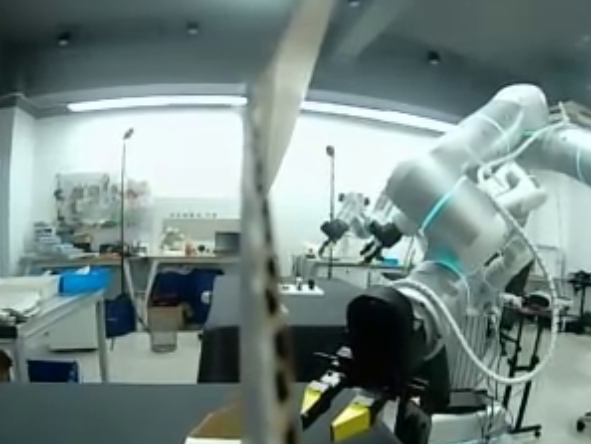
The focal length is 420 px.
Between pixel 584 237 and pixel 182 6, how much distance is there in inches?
216.83

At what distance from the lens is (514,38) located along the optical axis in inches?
149.97

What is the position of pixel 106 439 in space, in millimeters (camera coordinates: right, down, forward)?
(-245, 271, 448)

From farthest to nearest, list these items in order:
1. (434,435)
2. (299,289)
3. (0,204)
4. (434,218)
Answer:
(0,204) → (299,289) → (434,435) → (434,218)

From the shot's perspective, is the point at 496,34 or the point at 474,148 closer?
the point at 474,148

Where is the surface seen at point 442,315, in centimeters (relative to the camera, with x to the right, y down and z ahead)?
(18.7, 10.9, 49.7)

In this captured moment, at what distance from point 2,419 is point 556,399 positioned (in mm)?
3164

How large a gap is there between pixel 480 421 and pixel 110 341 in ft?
10.681

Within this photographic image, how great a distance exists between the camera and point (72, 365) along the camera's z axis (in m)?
1.894

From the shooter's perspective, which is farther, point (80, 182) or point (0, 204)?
point (80, 182)

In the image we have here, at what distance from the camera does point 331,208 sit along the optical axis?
4905 millimetres

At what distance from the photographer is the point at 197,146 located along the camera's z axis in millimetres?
4781

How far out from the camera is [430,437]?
1506 mm

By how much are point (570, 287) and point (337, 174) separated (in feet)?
11.182

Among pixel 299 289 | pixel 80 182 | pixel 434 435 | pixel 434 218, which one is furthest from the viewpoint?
pixel 80 182

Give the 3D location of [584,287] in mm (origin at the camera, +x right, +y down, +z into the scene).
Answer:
(3806, 566, 4541)

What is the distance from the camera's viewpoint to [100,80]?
4.119m

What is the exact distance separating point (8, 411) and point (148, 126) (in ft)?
15.131

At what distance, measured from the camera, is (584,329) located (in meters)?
4.580

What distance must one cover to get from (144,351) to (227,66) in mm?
3090

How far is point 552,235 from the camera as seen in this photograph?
489.8cm

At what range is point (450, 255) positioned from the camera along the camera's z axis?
21.40 inches

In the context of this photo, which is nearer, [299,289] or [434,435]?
[434,435]
